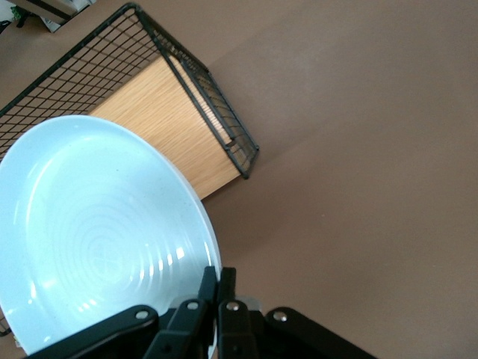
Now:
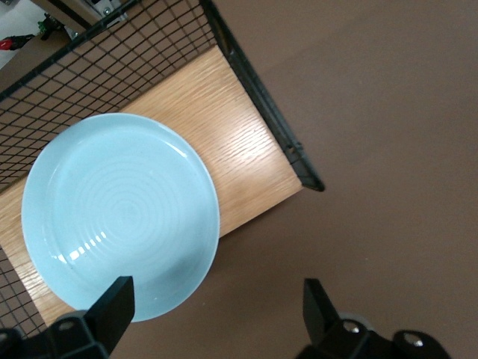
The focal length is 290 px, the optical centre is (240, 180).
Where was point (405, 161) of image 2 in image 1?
[356, 130]
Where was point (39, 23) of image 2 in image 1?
[12, 8]
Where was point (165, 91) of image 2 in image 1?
[133, 90]
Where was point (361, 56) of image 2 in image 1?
[317, 33]
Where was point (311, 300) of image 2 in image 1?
on the gripper
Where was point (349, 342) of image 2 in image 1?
on the gripper
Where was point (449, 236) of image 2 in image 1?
[392, 193]
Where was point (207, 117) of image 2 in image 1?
[170, 111]
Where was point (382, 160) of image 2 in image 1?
[336, 130]
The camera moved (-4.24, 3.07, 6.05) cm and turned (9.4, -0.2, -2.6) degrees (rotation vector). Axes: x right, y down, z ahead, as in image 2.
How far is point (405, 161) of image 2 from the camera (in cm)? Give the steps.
Same point in image 1: (356, 130)
Lens distortion: small
Without the rotation = (356, 130) rotated by (-9.4, 0.2, 2.6) degrees = (357, 183)
Disparity in x = 357 - 405 = -48 px
Pixels from centre = 357 - 240 = 117 px
Depth = (focal length × move right - pixels from centre × move ahead) / disparity = (290 × (-4.24) - 117 × 6.05) / (-48) = (-1229.6 - 707.85) / (-48) = -1937.45 / (-48) = 40.4 cm
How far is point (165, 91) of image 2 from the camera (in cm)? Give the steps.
Same point in image 1: (133, 90)
Lens distortion: small
Without the rotation = (133, 90) rotated by (-9.4, 0.2, 2.6) degrees = (141, 136)
Disparity in y = 136 - 91 = 45 px
Pixels from centre = 136 - 180 = -44 px
Depth = (focal length × move down - pixels from centre × move ahead) / disparity = (290 × 3.07 - (-44) × 6.05) / 45 = (890.3 - (-266.2)) / 45 = 1156.5 / 45 = 25.7 cm
